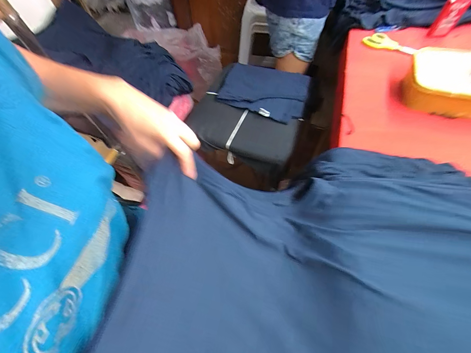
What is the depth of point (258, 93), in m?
0.805
